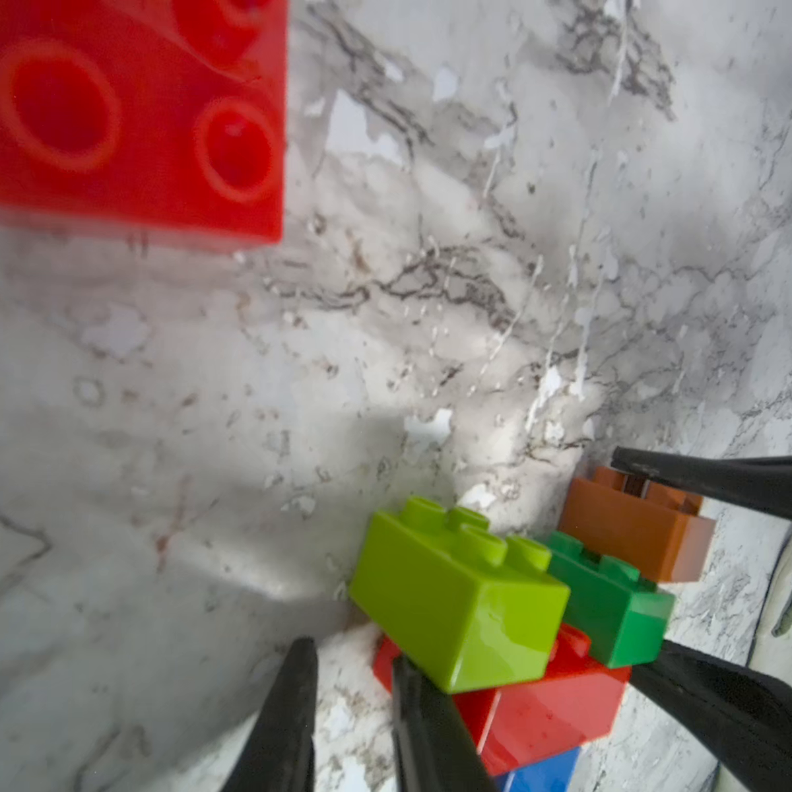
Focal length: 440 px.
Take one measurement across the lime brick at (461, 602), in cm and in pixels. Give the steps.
Real size ≈ 4.1 cm
Opposite edges: (357, 567), (556, 634)
Size in pixels = √((556 − 357)² + (634 − 567)²) = 210 px
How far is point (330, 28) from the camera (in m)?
0.076
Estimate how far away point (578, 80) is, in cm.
11.2
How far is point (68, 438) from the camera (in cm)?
6.6
